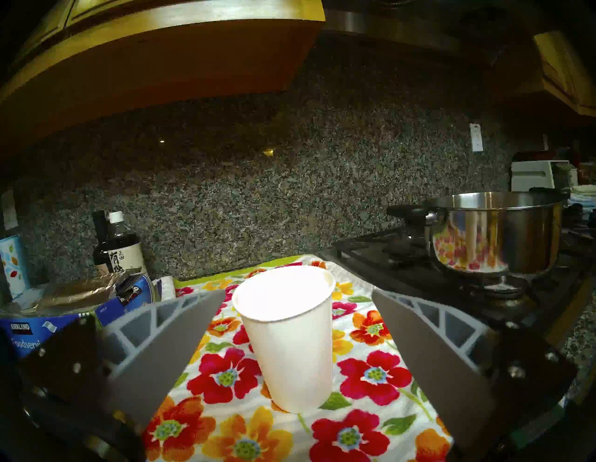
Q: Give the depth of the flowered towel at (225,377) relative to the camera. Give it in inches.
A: 8.9
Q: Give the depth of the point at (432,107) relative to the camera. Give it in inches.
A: 28.2
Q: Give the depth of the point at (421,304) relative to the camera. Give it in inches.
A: 3.3
